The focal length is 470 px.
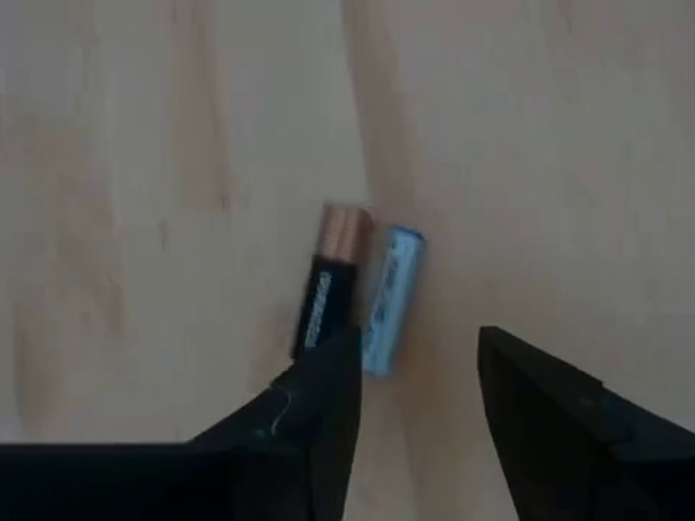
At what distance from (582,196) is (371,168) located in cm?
6.3

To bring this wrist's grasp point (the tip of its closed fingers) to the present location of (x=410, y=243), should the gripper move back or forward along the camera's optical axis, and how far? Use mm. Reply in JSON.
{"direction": "forward", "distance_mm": 25}

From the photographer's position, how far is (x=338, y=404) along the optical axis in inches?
2.93

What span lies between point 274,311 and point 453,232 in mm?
61

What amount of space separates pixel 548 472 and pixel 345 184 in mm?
102

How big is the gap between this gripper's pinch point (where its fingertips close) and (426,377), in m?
0.034

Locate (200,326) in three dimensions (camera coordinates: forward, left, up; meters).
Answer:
(0.158, 0.048, -0.022)

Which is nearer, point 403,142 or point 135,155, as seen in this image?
point 403,142

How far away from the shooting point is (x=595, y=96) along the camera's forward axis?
13.1cm

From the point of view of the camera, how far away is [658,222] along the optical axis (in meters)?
0.124

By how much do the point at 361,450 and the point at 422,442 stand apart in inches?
0.73

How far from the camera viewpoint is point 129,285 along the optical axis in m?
0.167

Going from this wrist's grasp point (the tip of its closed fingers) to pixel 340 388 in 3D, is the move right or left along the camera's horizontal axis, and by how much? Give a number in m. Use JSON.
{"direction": "left", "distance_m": 0.018}

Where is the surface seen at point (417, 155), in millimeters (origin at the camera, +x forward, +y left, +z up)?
(144, -22, 32)

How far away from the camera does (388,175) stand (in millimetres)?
146

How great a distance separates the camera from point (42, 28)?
0.187 meters

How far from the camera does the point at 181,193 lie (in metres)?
0.165

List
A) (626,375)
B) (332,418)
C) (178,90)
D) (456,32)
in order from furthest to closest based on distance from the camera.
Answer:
1. (178,90)
2. (456,32)
3. (626,375)
4. (332,418)

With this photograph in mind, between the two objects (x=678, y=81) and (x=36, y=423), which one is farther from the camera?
(x=36, y=423)

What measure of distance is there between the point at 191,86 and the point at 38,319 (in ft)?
0.331

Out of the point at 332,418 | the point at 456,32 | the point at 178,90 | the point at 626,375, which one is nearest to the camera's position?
the point at 332,418

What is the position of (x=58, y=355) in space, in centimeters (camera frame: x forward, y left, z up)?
(17.2, 10.3, -3.4)

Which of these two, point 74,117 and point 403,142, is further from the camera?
point 74,117

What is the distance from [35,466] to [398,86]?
0.137 metres

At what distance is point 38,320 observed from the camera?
0.176 m

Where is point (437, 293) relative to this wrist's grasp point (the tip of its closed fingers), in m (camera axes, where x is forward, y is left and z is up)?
(0.030, -0.010, 0.009)

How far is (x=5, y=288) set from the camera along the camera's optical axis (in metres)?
0.182
